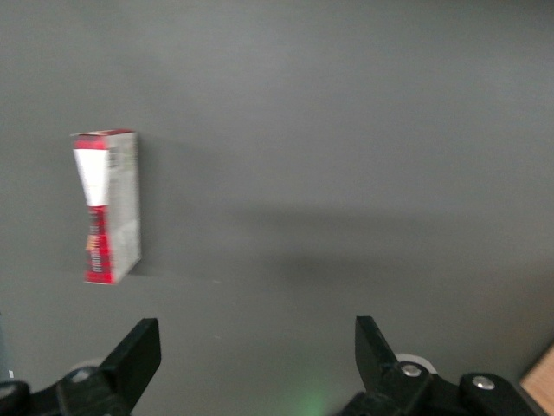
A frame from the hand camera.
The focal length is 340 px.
quick q: the spot at column 509, row 221 under 31 cm from the cam? Format: JSON Answer: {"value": false}
Where in the image do you see any box, and how far from the camera (in centimeters)? Format: JSON Answer: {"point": [107, 205], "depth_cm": 45.8}
The spot at column 66, row 92 is how far from the camera in centimeters? Format: JSON Answer: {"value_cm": 50.2}
